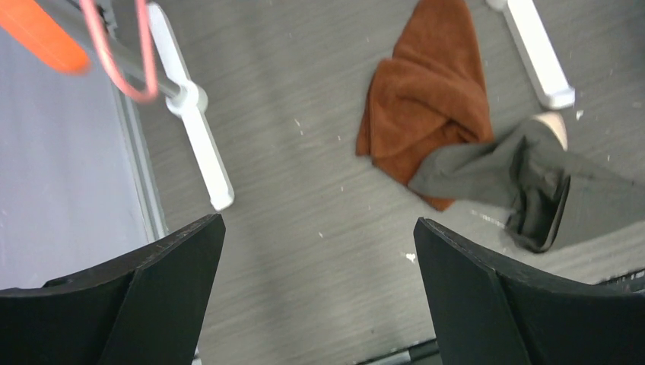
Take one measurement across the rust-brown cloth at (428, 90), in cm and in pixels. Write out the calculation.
Physical span ≈ 15.9 cm
Endpoints: (366, 100), (484, 82)
Span in pixels = √((484 − 366)² + (100 − 82)²) = 119 px
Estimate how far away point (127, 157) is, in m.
0.574
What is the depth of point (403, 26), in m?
0.479
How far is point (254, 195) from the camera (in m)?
0.481
